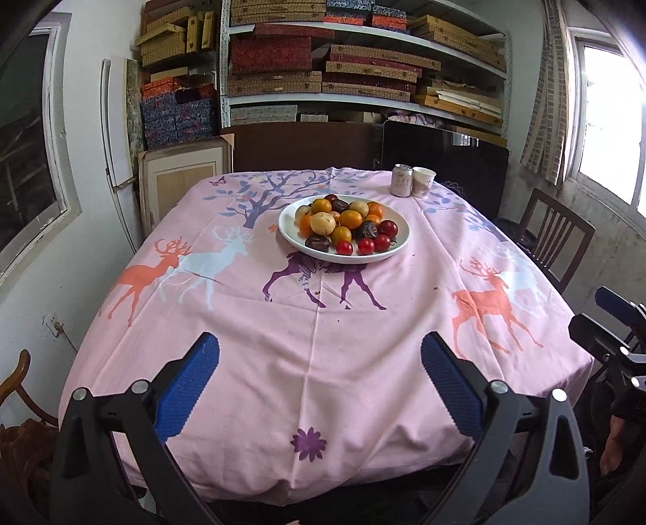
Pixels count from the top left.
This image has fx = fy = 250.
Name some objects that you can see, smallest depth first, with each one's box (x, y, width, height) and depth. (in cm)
- red cherry tomato: [336, 240, 17, 16], 40.6 cm
- beige round fruit: [310, 212, 26, 24], 41.4 cm
- brown dried date: [305, 234, 26, 18], 41.5 cm
- red cherry tomato: [357, 238, 18, 17], 41.8 cm
- red cherry tomato: [374, 234, 17, 18], 42.8 cm
- orange cherry tomato: [340, 210, 23, 20], 43.8 cm
- red cherry tomato: [378, 220, 21, 19], 45.6 cm
- orange cherry tomato: [299, 214, 15, 24], 45.6 cm
- beige round fruit: [311, 199, 21, 17], 47.0 cm
- beige round fruit: [349, 202, 20, 16], 47.7 cm
- white plate: [278, 195, 132, 69], 48.1 cm
- orange cherry tomato: [368, 202, 16, 17], 50.6 cm
- white paper cup: [412, 167, 24, 32], 65.5 cm
- silver beverage can: [390, 164, 23, 33], 67.7 cm
- framed picture: [140, 135, 93, 101], 122.3 cm
- black flat-screen television: [382, 120, 127, 101], 130.8 cm

